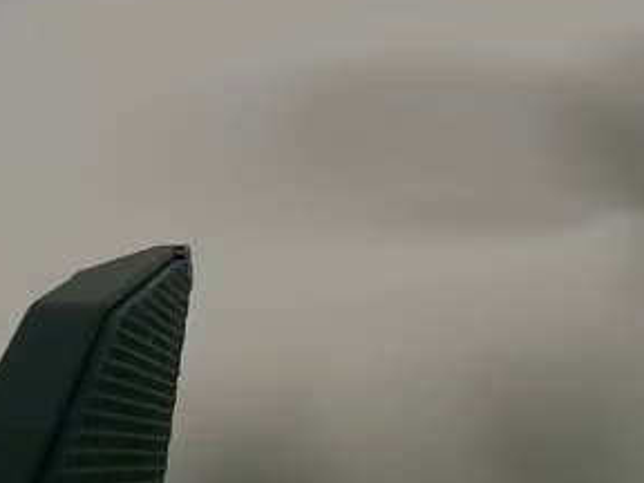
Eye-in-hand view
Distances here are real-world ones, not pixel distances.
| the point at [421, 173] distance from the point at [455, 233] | 23 mm |
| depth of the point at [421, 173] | 202 mm |
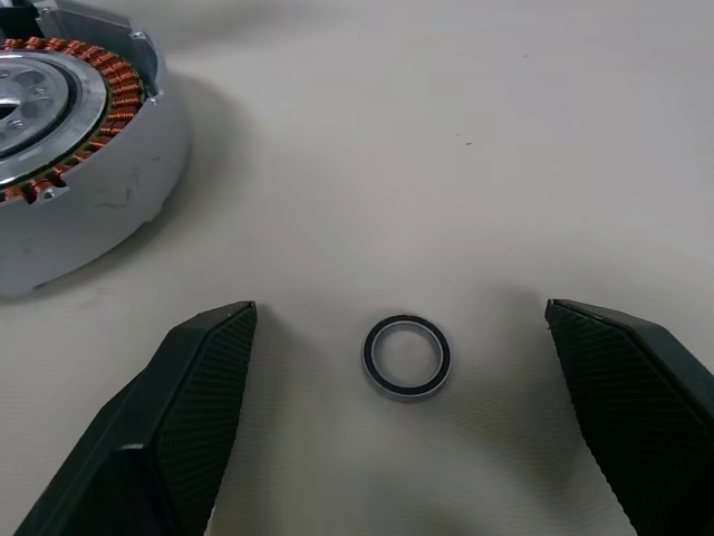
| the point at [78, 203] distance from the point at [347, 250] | 65 mm |
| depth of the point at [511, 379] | 96 mm |
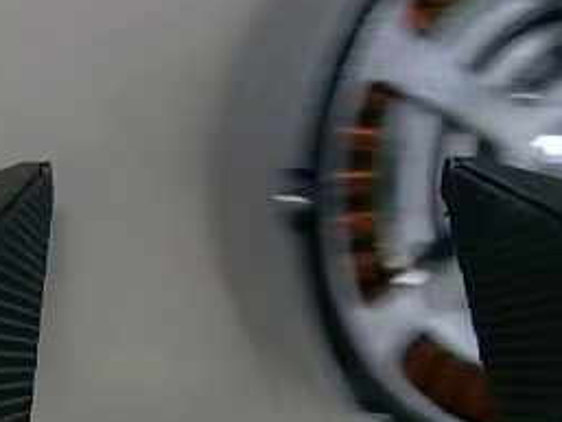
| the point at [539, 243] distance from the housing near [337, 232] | 31 mm |
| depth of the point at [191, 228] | 113 mm |
